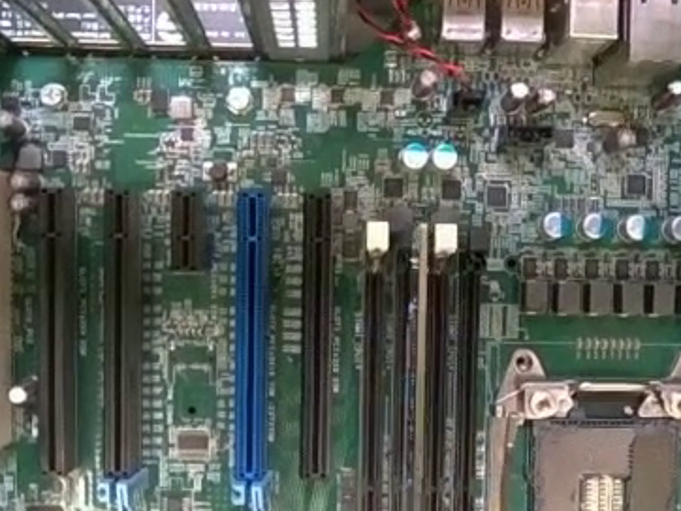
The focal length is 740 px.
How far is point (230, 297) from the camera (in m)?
0.24
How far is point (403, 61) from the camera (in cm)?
23.7
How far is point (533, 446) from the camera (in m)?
0.24
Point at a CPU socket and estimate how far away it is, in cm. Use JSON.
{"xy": [601, 493], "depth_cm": 24.4}
